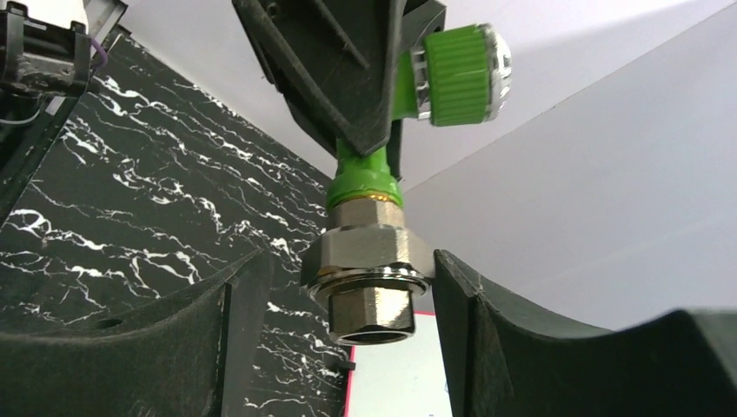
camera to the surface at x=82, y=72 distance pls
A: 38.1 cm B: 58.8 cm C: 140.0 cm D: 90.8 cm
A
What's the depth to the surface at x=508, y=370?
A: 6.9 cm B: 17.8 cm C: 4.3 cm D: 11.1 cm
A
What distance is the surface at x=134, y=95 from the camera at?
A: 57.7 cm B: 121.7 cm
A
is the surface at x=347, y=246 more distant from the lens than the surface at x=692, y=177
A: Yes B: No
B
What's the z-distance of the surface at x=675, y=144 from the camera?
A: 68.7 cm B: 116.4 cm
A
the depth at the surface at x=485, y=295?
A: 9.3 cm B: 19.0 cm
A
